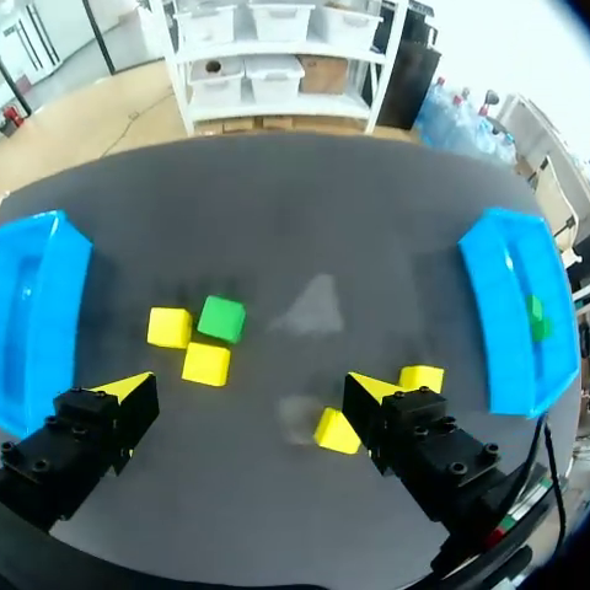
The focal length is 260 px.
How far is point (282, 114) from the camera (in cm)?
126.9
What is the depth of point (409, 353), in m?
0.211
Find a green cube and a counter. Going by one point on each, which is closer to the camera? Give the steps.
Green cube: at (223, 320), depth ≈ 20.0 cm
Counter: at (290, 223), depth ≈ 25.9 cm
Comparison: 20.0 < 25.9
Closer: green cube
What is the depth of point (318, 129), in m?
1.267
